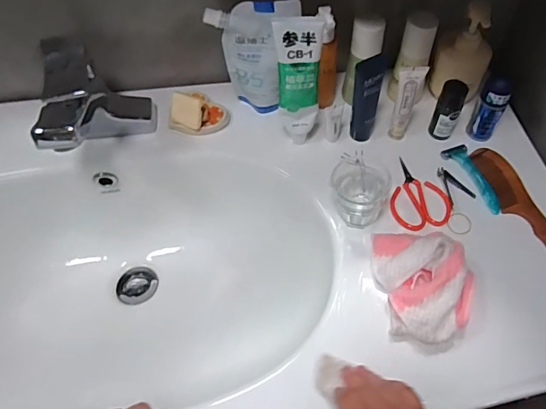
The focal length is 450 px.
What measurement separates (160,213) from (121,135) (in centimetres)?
12.6

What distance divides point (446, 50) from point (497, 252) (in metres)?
0.295

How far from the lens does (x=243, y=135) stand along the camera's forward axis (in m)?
0.669

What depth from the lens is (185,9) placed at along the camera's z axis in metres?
0.645

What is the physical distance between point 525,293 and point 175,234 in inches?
19.59

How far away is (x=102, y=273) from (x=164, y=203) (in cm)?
14.1

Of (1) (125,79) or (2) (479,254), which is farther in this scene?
(1) (125,79)

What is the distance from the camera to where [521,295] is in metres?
0.516

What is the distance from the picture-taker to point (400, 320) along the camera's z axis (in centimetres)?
48.2

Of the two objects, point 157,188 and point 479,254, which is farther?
point 157,188

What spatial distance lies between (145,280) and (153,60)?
332 millimetres

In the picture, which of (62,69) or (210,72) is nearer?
(62,69)

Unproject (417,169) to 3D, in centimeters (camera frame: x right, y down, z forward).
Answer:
(20.0, -4.9, 60.6)

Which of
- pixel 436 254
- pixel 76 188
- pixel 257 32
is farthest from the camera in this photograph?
pixel 76 188

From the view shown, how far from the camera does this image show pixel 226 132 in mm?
673

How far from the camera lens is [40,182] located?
2.164 feet

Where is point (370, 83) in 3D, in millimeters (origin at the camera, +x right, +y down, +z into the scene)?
(122, -151, 548)

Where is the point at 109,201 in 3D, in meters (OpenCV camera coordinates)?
(-0.229, -0.006, 0.699)

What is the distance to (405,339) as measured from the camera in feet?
1.585

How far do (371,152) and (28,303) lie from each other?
51.5 cm

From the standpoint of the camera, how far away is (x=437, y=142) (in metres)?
0.633

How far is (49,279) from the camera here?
70.2cm

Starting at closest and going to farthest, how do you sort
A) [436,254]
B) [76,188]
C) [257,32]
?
[436,254] → [257,32] → [76,188]
